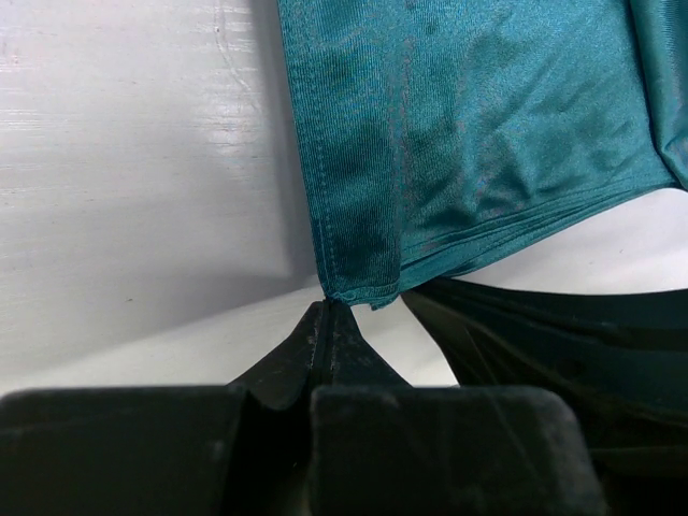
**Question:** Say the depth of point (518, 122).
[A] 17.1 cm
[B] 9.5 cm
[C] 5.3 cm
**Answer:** A

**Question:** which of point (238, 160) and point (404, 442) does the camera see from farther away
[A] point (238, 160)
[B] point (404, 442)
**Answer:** A

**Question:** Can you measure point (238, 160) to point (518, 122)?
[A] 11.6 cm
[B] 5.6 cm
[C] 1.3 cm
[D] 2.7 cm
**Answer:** A

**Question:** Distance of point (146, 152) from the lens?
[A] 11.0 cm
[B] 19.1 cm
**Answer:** A

